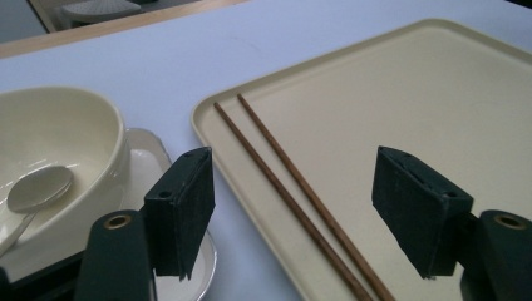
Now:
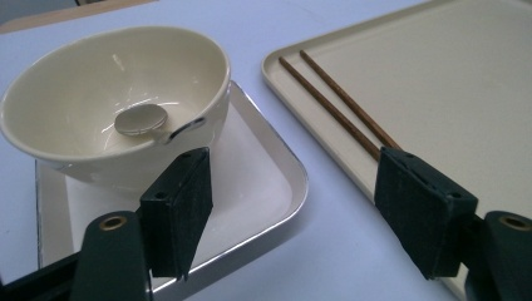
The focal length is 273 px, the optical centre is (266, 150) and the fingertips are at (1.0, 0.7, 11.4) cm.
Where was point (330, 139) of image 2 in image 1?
[255, 200]
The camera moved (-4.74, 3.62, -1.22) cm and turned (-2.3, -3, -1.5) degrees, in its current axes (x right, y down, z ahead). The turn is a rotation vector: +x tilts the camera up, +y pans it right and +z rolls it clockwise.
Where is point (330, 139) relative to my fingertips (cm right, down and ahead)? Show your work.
In image 1: (255, 200)
Lens distortion: small
Without the rotation = (255, 200) rotated by (2.3, 3, 1.5) degrees = (268, 189)
Disparity in x = 268 - 330 = -62 px
Pixels from centre = 268 - 266 = 2 px
Depth = (focal length · move right - pixels from centre · move ahead) / disparity = (273 · (-4.74) - 2 · (-1.22)) / (-62) = (-1294.02 - (-2.44)) / (-62) = -1291.58 / (-62) = 20.8 cm
Right of the camera = (x - centre x) · depth / focal length = (330 - 266) · 20.8 / 273 = 4.9 cm
Down from the camera = (y - centre y) · depth / focal length = (139 - 150) · 20.8 / 273 = -0.8 cm
Offset = (right, down, depth) - fingertips = (4.9, -0.8, 20.8) - (1.0, 0.7, 11.4) = (3.9, -1.5, 9.4) cm
Is that point where the fingertips would close? no
